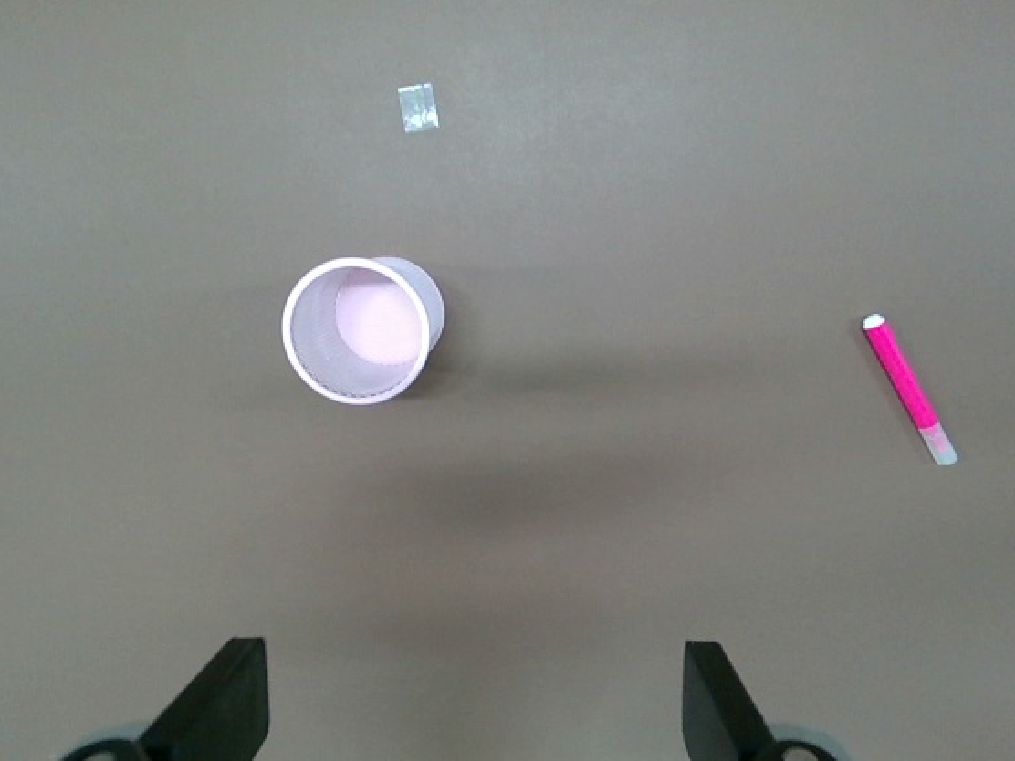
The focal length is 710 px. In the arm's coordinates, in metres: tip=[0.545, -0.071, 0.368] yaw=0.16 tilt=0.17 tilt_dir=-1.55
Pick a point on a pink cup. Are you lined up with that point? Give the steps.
Pink cup: at (356, 331)
Going straight down, the gripper lands at: (519, 346)
Offset right in the image ≈ -0.117 m
Offset up in the image ≈ 0.016 m
Image right, in the arm's axes = (cos(yaw), sin(yaw)) = (cos(0.16), sin(0.16)) = (0.987, 0.159)
Image up, in the arm's axes = (-sin(yaw), cos(yaw)) = (-0.159, 0.987)
Move = offset right * image right + offset up * image up = -0.117 * (0.987, 0.159) + 0.016 * (-0.159, 0.987) = (-0.118, -0.003) m
Goal = tip + move = (0.545, -0.071) + (-0.118, -0.003) = (0.427, -0.074) m
Length of the move = sqrt((-0.118)^2 + (-0.003)^2) = 0.118 m
Lined up (within 0.02 m)? 0.118 >= 0.02, so no
